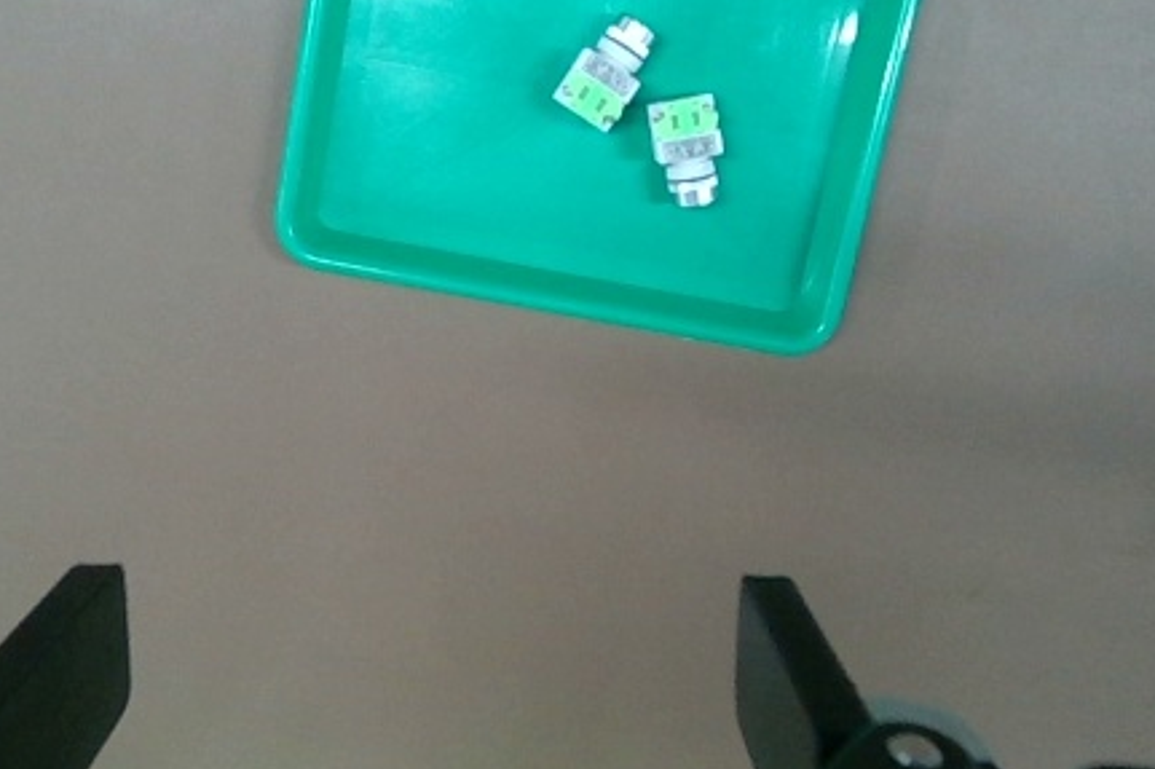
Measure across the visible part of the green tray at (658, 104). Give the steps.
True size ≈ 33.6 cm
Edges: (304, 37), (880, 146)
Size in pixels = √((880 − 304)² + (146 − 37)²) = 586 px
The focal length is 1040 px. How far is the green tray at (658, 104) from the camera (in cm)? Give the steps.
Distance = focal length × true size / size in pixels = 1040 × 33.6 / 586 = 59.6 cm
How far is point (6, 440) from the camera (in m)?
0.66
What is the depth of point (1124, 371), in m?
0.64
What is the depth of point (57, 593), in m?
0.14
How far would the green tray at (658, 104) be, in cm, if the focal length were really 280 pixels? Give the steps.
Distance = focal length × true size / size in pixels = 280 × 33.6 / 586 = 16.1 cm
